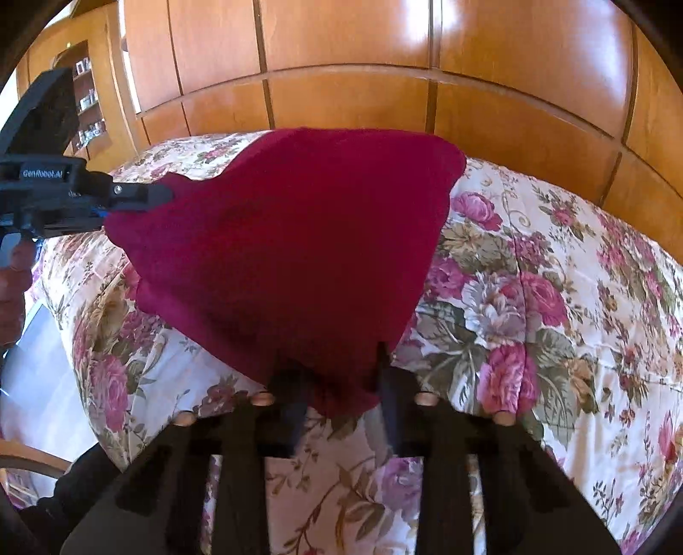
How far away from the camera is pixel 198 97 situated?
57.0 cm

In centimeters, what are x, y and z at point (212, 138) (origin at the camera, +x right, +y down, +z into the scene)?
(-33.8, -39.0, 54.9)

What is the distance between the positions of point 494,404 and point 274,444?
133 millimetres

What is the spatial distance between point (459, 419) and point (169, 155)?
72.5 centimetres

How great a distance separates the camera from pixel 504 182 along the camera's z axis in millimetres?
296

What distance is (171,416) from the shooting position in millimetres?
129

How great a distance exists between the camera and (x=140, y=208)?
4.73 inches

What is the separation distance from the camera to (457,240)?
0.727 ft

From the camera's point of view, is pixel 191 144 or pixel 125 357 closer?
pixel 125 357

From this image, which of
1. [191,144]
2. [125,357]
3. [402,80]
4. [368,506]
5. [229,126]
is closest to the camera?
[368,506]

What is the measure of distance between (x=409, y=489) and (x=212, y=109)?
2.988 feet

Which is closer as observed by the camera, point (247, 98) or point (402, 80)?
point (402, 80)

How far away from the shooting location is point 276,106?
0.526m

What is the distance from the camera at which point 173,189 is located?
134mm

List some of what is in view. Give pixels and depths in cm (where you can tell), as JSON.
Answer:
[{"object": "floral bedspread", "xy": [533, 299], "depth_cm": 17.5}, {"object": "wooden panelled wardrobe", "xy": [342, 51]}]

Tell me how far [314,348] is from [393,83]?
1.685ft

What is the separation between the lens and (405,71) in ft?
1.173

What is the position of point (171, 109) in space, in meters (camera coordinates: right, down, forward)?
(-0.614, -0.643, 0.636)
